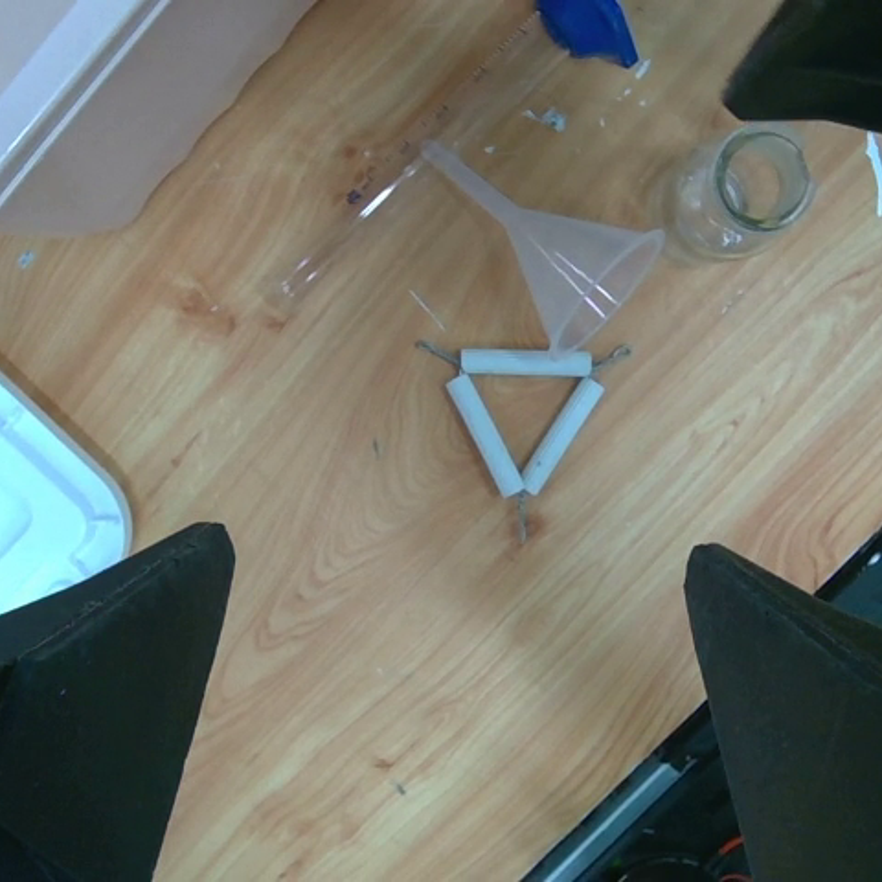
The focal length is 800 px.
**Question:** Suppose someone at the camera is told the funnel @ (588, 258) is rightward of the small jar @ (739, 188). Were they told the truth?
(1) no
(2) yes
**Answer:** (1) no

**Question:** If the small jar @ (739, 188) tows the funnel @ (588, 258) behind it, which way is the pair heading in the image, right or left?
(1) right
(2) left
**Answer:** (1) right

